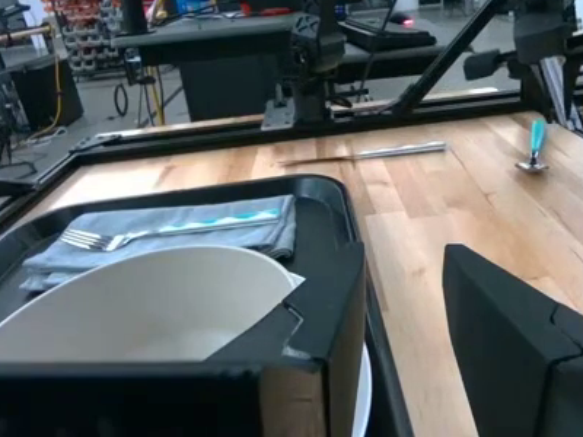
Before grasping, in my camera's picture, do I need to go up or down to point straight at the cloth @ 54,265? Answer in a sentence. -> In the camera picture, the jaws need to travel toward the cloth @ 54,265 by going down.
